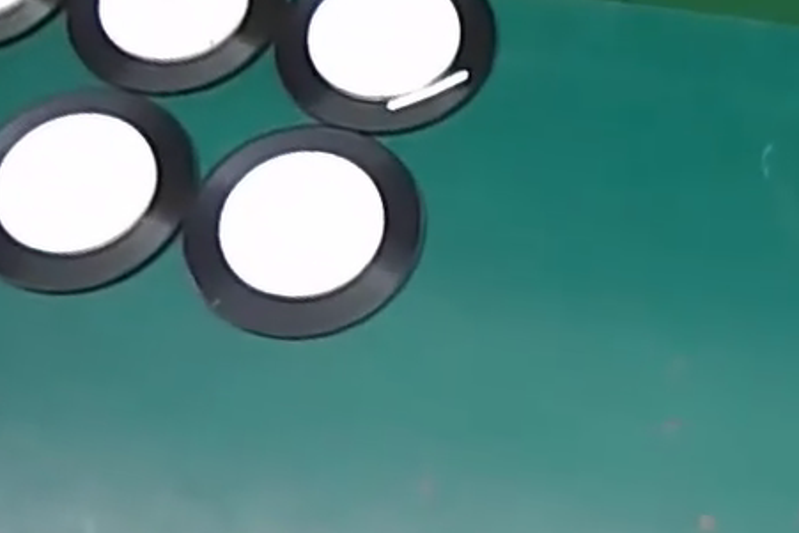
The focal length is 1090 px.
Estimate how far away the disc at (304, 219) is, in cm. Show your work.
Edge pixels: (183, 231), (425, 231)
True size ≈ 10.4 cm
Apparent size = 425 - 183 = 242 px
Distance = focal length * true size / apparent size = 1090 * 10.4 / 242 = 46.8 cm
